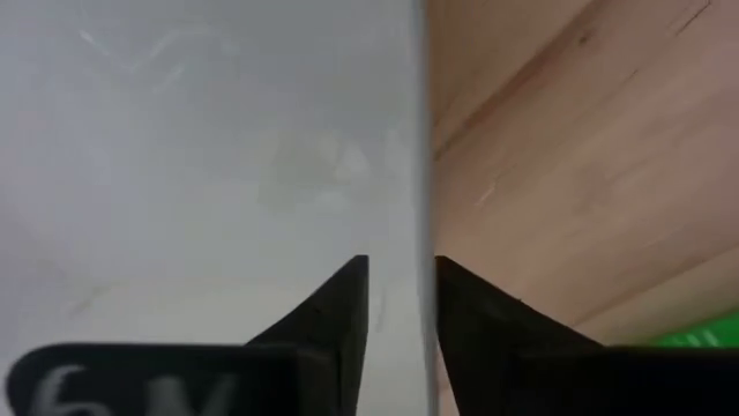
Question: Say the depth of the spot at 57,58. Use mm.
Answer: approx. 172 mm

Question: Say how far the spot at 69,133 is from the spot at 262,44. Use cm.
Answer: approx. 11.9 cm

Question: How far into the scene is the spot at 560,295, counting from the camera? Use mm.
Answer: approx. 210 mm

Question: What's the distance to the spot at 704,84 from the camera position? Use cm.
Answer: approx. 14.6 cm

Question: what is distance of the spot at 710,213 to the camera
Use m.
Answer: approx. 0.174 m

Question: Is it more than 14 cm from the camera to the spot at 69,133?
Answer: yes

